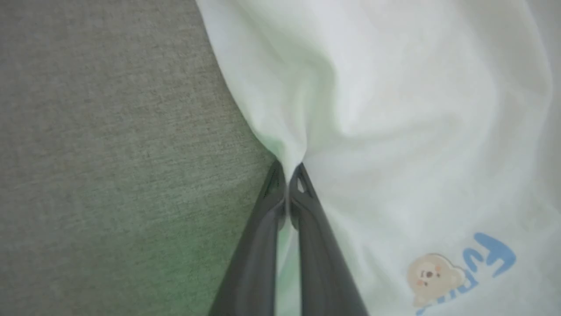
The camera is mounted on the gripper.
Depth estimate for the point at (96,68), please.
91 millimeters
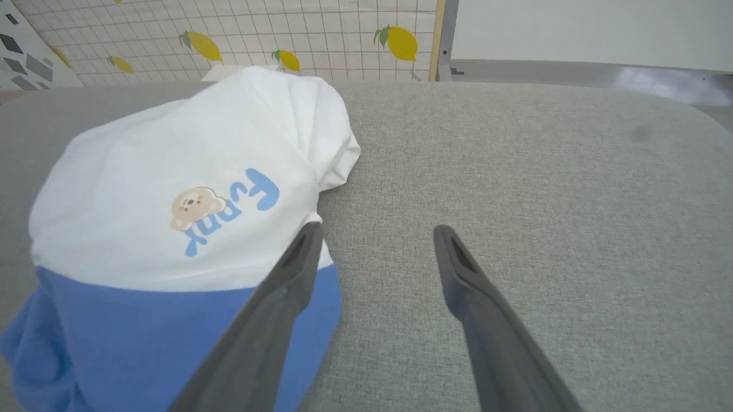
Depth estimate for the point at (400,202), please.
225 millimeters
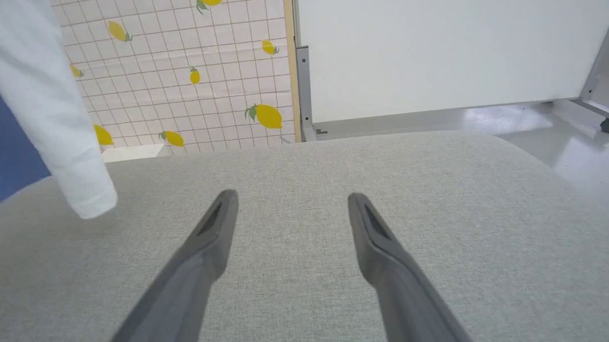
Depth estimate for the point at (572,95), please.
1164 millimeters
